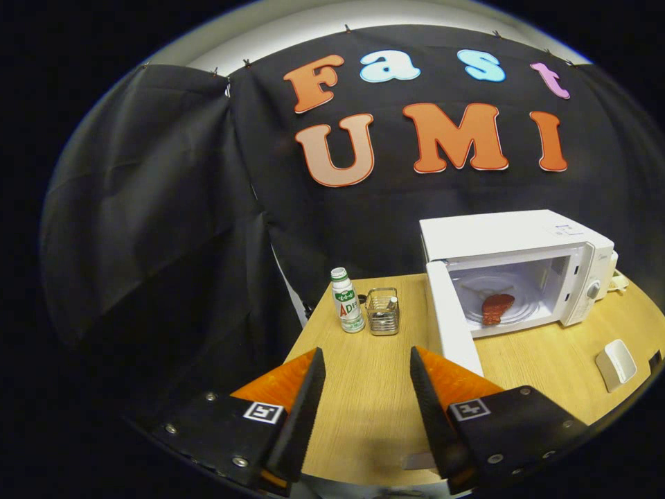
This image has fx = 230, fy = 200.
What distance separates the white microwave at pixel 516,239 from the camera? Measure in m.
Its depth is about 0.32 m.
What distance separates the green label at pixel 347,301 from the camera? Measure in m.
Its depth is about 0.52 m.
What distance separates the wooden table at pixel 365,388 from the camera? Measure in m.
Its depth is about 0.37 m.
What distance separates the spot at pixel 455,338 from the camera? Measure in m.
Its depth is about 0.17 m.
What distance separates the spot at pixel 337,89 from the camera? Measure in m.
Its depth is about 0.67 m.
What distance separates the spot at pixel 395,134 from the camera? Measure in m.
Its depth is about 0.68 m.
